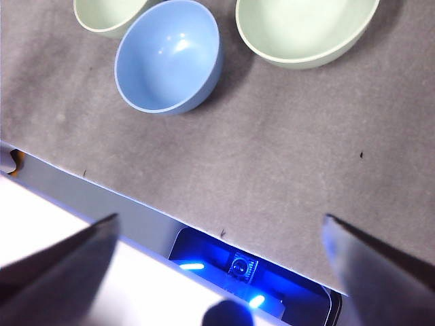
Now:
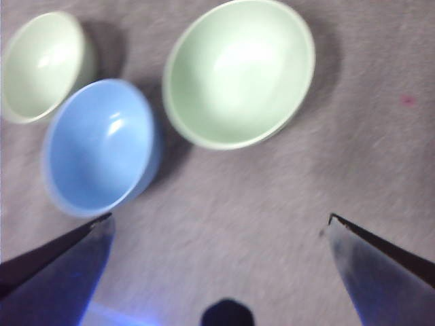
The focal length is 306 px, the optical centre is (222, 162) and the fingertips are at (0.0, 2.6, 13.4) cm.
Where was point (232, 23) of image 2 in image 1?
out of view
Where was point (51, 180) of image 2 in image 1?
[119, 84]
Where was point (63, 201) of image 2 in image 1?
[129, 101]
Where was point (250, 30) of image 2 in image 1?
out of view
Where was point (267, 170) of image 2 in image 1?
[317, 98]
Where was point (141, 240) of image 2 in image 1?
[189, 150]
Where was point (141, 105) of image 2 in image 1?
[209, 24]
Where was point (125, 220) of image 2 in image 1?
[175, 133]
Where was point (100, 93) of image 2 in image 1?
[172, 10]
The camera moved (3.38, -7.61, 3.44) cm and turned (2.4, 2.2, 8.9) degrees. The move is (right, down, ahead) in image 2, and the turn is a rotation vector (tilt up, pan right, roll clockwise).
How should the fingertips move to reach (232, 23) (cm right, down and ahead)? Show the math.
In image 1: out of view, so can't triangulate
Depth by eye ≈ 30.2 cm
Right of the camera = (x - centre x) × depth / focal length = (232 - 222) × 30.2 / 306 = 1.0 cm
Down from the camera = (y - centre y) × depth / focal length = (23 - 162) × 30.2 / 306 = -13.7 cm
From the fingertips = (right, down, depth) - fingertips = (1.0, -13.7, 30.2) - (0.0, 2.6, 13.4) = (1.0, -16.3, 16.8) cm
Between the fingers? no
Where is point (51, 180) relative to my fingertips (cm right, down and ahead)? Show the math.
In image 1: (119, 84)
Lens distortion: small
Without the rotation = (119, 84) rotated by (-2.4, -2.2, -8.9) degrees = (97, 114)
Shift in y = 114 - 180 = -66 px
Pixels from centre = 114 - 162 = -48 px
Depth = (focal length × move down - pixels from centre × move ahead) / shift = (306 × (-7.61) - (-48) × 3.44) / (-66) = (-2328.66 - (-165.12)) / (-66) = -2163.54 / (-66) = 32.8 cm
Right of the camera = (x - centre x) × depth / focal length = (51 - 222) × 32.8 / 306 = -18.3 cm
Down from the camera = (y - centre y) × depth / focal length = (180 - 162) × 32.8 / 306 = 1.9 cm
From the fingertips = (right, down, depth) - fingertips = (-18.3, 1.9, 32.8) - (0.0, 2.6, 13.4) = (-18.3, -0.7, 19.4) cm
Between the fingers? no
